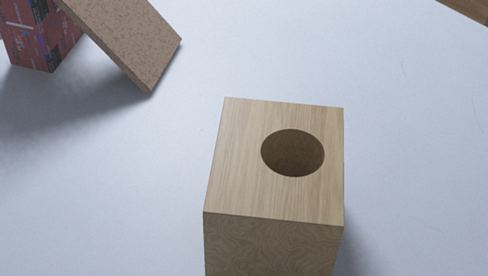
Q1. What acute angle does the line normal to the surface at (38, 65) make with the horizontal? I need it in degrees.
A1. 0 deg.

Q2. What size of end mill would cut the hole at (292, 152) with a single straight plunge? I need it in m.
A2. 0.035 m.

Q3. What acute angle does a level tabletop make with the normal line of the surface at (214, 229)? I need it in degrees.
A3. 0 deg.

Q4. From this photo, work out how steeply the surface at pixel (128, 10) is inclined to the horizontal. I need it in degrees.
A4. 49 deg.

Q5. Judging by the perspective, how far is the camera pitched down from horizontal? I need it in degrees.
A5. 47 deg.

